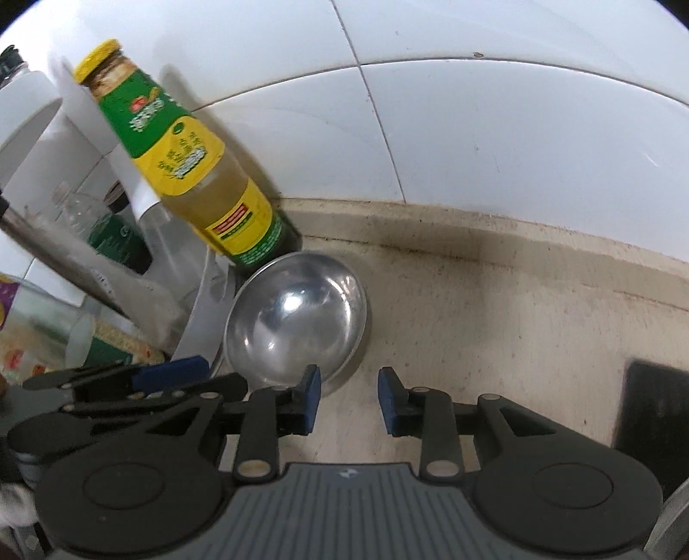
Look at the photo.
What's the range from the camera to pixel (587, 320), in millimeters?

I'd estimate 192 mm.

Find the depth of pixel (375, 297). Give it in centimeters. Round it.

Approximately 27 cm.

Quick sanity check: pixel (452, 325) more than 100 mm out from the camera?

yes

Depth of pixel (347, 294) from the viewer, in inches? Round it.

Pixel (347, 294) sits about 9 in away.

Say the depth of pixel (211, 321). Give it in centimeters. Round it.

Looks like 27 cm.

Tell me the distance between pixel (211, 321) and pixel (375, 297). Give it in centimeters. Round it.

15 cm or so.

